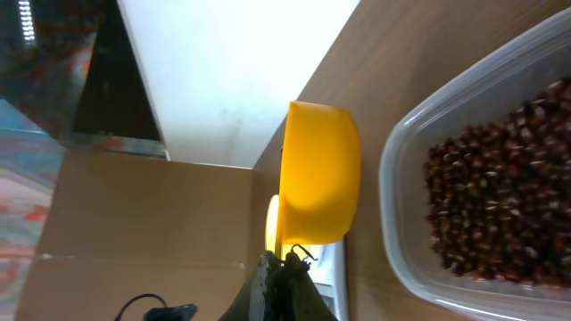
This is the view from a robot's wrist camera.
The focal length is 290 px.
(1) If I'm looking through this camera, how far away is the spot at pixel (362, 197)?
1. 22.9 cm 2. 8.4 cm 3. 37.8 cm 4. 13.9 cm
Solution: 3
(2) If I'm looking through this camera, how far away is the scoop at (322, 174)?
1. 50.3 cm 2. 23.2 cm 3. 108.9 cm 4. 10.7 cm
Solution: 4
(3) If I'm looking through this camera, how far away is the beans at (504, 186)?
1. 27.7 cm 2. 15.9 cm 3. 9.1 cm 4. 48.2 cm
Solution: 2
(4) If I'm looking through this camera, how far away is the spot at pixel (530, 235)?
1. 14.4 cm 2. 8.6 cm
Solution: 1
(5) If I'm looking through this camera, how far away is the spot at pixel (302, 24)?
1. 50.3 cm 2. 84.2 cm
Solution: 1
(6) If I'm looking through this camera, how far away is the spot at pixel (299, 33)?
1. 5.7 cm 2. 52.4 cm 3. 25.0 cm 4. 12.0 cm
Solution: 2
